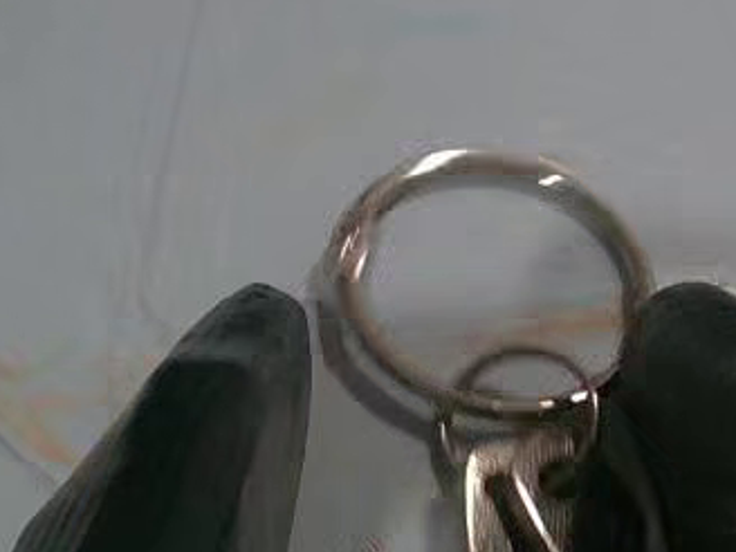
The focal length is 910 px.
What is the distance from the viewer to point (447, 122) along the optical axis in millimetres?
133

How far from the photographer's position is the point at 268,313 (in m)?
0.10

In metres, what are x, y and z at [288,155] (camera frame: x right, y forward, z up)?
(-0.011, 0.129, 0.017)

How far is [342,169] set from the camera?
0.419 ft

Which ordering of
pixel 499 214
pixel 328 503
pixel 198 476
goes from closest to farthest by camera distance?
1. pixel 198 476
2. pixel 328 503
3. pixel 499 214

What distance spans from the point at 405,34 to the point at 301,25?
17 millimetres

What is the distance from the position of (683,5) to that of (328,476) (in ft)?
0.33

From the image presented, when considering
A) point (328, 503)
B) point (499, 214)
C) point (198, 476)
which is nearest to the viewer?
point (198, 476)

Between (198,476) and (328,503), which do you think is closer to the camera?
(198,476)

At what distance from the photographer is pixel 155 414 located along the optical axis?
0.07 meters

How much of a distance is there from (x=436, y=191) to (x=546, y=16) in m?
0.04

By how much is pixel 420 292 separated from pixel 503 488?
27 millimetres

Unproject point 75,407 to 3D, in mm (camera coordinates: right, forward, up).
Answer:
(-34, 106, -15)

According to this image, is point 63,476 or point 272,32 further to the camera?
point 272,32

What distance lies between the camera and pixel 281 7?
0.15 metres

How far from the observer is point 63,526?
0.07 meters

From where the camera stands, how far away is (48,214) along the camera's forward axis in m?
0.12

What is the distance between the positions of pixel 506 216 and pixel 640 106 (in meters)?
0.03

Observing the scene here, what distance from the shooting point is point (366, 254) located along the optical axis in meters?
0.12

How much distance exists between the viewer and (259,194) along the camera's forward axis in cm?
12.5

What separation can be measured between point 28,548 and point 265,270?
5.4cm

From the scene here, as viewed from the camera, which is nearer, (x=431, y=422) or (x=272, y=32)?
(x=431, y=422)

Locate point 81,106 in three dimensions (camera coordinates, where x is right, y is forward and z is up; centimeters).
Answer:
(-4.2, 13.4, 2.5)
